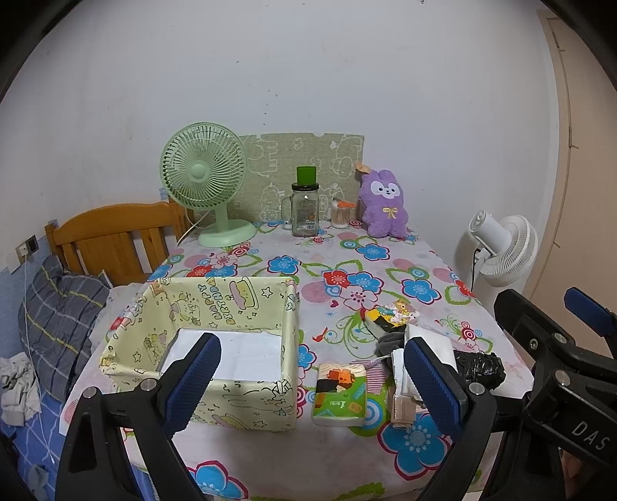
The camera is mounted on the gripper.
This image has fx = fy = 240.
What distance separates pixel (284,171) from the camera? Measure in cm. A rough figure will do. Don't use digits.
sixty-nine centimetres

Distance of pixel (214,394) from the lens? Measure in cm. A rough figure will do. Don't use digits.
sixteen centimetres

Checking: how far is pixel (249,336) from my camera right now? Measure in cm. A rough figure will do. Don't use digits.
thirty-one centimetres

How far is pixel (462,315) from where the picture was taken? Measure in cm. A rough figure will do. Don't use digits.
thirty-six centimetres

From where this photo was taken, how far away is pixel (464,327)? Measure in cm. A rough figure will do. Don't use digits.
thirty-three centimetres

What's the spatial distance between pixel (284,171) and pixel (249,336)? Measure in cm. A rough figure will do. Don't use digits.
fifty-five centimetres

